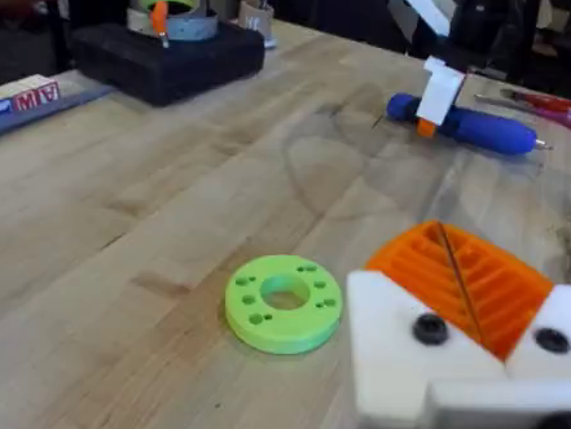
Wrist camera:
So how far away from us is the spot at pixel (521, 284) in this picture in inches? -> 5.2
Which one's further back, the spot at pixel (254, 354) or the spot at pixel (434, 347)? -> spot at pixel (254, 354)
Taking the spot at pixel (31, 360) as the closer one, how much farther is the spot at pixel (469, 5) in inches? -> 7.5
Has the spot at pixel (452, 61) got more than 10 inches of space between it and the camera? (Y/N) -> Y.
Let me know the depth of the spot at pixel (145, 187). In inches, please. -> 19.2
